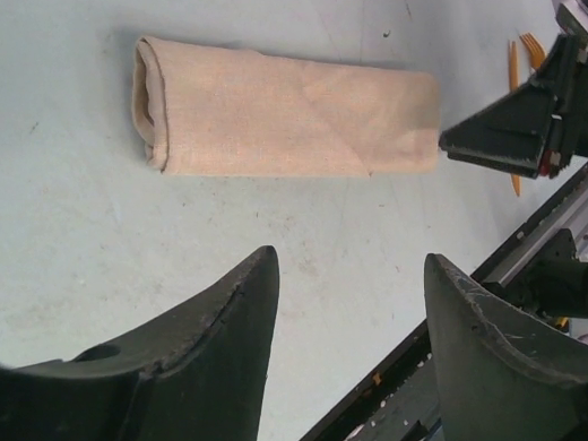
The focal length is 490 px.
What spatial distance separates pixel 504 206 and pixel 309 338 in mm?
295

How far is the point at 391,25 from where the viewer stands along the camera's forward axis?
441mm

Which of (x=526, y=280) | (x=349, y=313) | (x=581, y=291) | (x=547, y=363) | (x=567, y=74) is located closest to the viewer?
(x=547, y=363)

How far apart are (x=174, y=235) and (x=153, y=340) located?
237mm

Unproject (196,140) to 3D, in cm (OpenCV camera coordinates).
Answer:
(-5.9, -5.0, 30.9)

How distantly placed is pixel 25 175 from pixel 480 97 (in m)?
0.435

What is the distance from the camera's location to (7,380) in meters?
0.042

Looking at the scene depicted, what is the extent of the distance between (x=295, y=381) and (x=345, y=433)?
66 millimetres

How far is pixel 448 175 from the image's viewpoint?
47.3 centimetres

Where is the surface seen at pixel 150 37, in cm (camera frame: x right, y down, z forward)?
(-8.4, -10.9, 29.8)

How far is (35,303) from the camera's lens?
0.273m

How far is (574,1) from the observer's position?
362mm

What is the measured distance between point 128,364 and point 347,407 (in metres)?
0.345

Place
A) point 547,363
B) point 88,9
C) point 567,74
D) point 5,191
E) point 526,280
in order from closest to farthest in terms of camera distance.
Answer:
point 547,363 < point 5,191 < point 88,9 < point 567,74 < point 526,280

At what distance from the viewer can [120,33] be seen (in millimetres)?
305

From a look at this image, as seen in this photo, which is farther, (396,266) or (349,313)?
(396,266)

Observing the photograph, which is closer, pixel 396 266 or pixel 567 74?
pixel 567 74

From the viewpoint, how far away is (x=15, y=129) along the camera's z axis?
27.2 centimetres

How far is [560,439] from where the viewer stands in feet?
0.176

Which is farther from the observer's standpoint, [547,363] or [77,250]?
[77,250]

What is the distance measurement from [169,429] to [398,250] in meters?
0.375

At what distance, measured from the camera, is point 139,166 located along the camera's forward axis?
0.307 metres

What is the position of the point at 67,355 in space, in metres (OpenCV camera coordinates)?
(-0.120, 0.072, 0.279)
